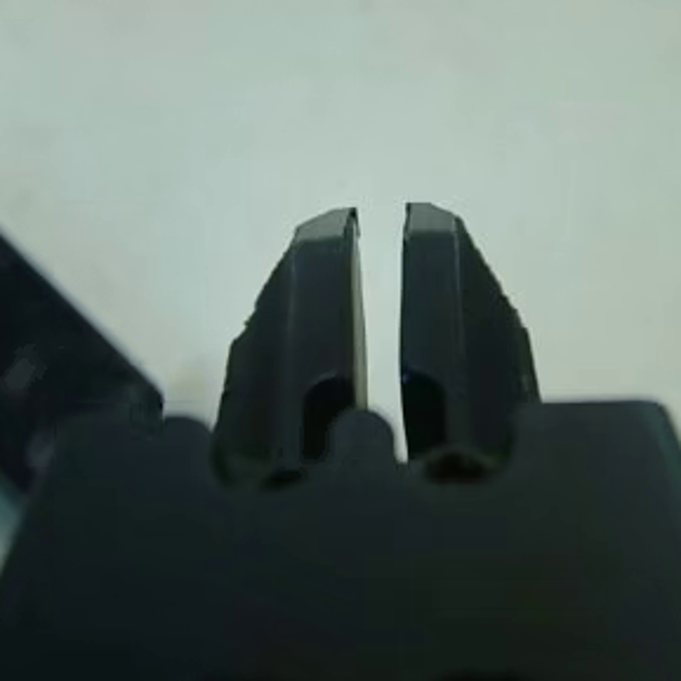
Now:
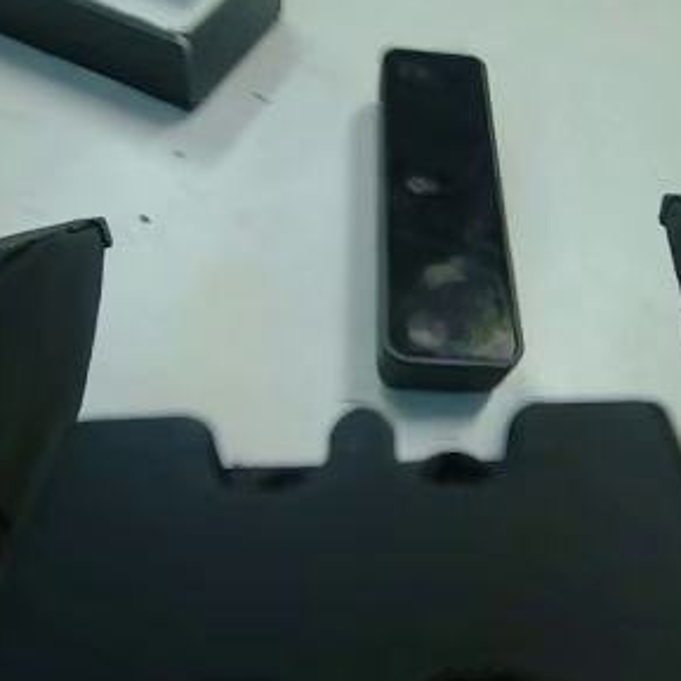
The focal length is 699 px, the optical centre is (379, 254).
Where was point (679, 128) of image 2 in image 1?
[159, 200]
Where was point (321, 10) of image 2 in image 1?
out of view
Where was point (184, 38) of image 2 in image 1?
out of view
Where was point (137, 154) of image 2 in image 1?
out of view
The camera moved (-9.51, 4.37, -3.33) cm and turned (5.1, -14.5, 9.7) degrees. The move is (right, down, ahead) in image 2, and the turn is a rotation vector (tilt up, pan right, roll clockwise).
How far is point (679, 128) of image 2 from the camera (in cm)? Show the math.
Same point in image 1: (159, 200)
Lens distortion: small
Without the rotation = (159, 200) rotated by (-5.1, 14.5, -9.7) degrees = (342, 285)
Shift in x = 342 - 679 = -337 px
Pixels from centre = 342 - 379 = -37 px
Depth = (focal length * move right - pixels from centre * move ahead) / shift = (699 * (-9.51) - (-37) * (-3.33)) / (-337) = (-6647.49 - 123.21) / (-337) = -6770.7 / (-337) = 20.1 cm
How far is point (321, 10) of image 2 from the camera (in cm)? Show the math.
Same point in image 1: out of view, so can't triangulate
Depth ~ 21.1 cm
